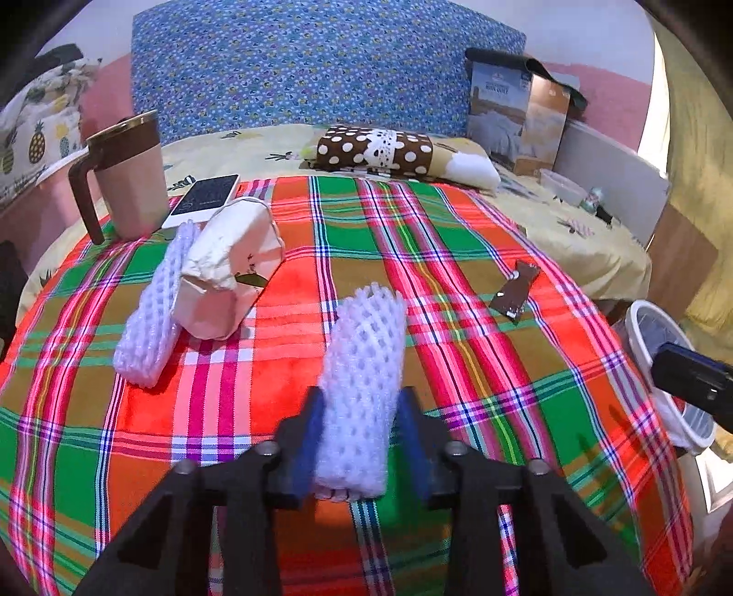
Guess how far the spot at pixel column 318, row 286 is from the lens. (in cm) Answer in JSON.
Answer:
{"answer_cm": 18.6}
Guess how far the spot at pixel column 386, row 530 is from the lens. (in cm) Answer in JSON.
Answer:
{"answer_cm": 9.4}
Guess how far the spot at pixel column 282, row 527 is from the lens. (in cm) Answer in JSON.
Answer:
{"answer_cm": 8.9}
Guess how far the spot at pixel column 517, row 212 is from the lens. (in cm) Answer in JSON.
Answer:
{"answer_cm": 58.9}
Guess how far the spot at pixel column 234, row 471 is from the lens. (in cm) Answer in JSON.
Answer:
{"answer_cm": 6.4}
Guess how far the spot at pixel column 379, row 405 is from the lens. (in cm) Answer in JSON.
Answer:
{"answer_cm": 10.8}
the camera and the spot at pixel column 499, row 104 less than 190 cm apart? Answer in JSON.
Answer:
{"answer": true}
